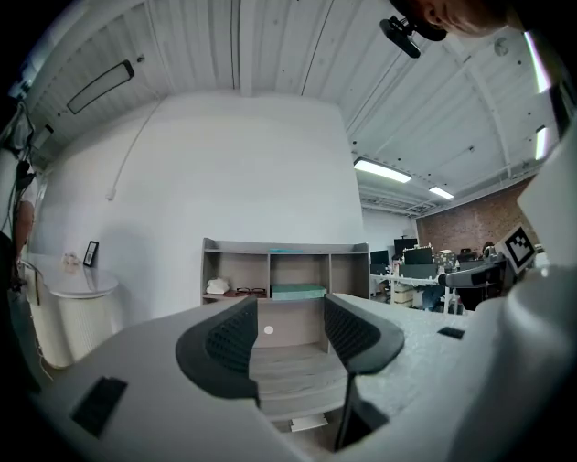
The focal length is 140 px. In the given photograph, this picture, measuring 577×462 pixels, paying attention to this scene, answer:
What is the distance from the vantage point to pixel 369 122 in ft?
4.364

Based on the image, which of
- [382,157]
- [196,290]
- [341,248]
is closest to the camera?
[196,290]

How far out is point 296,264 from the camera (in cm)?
76.9

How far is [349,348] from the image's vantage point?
7.6cm

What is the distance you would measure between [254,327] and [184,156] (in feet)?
3.669

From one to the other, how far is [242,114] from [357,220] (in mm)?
1228

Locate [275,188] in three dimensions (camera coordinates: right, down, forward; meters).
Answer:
(-0.079, -0.267, 0.829)

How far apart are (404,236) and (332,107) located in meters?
5.003

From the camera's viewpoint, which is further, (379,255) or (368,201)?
(368,201)

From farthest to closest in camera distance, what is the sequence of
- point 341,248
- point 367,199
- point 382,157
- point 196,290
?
point 367,199 > point 382,157 > point 341,248 > point 196,290

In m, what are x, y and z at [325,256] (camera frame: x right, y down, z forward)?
(0.200, 0.137, 0.714)

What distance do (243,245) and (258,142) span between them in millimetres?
728

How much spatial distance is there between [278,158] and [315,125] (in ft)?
1.770

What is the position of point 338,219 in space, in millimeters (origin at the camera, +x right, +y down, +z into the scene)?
(330, -78, 872)

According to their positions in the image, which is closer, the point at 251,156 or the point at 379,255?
the point at 251,156

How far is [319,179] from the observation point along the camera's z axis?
90.2 centimetres

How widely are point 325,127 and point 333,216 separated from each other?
840 mm

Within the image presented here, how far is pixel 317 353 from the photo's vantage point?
0.583m

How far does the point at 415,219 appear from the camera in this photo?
4.454m

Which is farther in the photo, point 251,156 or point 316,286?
point 251,156

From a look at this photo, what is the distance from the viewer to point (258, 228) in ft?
2.509

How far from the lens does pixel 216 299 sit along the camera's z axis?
2.092 feet

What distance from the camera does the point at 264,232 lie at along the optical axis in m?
0.767
